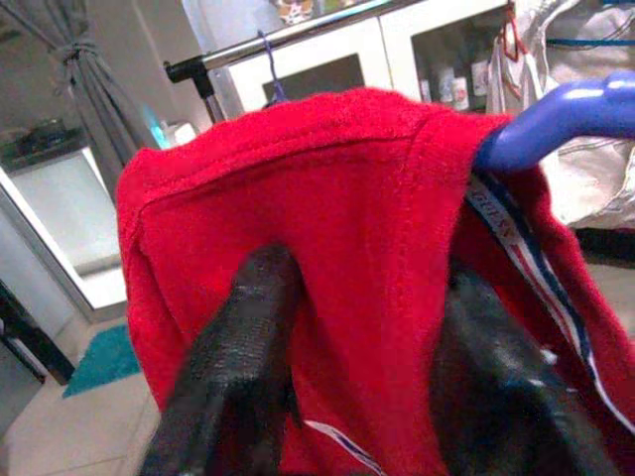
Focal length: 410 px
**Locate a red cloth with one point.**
(327,178)

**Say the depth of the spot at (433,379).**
7.3 cm

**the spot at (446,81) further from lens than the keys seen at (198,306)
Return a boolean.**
not in the image

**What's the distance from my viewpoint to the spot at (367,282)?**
7.7 cm

